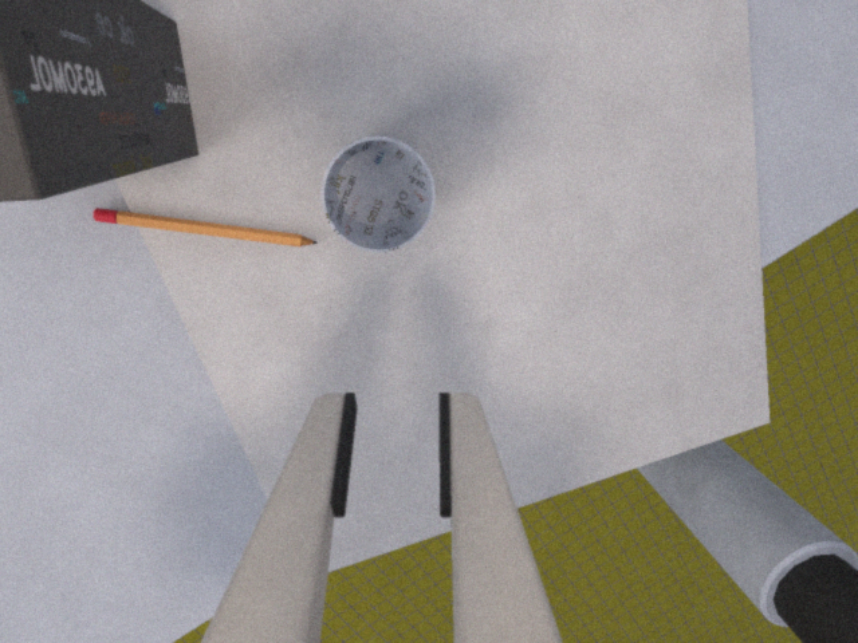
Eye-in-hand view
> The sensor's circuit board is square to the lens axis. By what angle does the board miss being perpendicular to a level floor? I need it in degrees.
~68 deg
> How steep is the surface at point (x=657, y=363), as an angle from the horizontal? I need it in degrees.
~0 deg
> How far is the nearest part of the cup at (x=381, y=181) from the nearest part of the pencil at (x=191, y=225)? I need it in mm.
~22 mm
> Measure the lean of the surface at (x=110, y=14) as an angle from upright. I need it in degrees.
~0 deg
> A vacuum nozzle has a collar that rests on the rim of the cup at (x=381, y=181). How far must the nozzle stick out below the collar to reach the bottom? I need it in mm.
~36 mm
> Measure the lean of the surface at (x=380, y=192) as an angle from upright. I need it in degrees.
~90 deg
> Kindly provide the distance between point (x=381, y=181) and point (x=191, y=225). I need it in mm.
~106 mm
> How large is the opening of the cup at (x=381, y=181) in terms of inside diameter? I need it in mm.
~54 mm
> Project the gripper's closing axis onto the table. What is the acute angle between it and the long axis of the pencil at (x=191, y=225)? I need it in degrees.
~10 deg
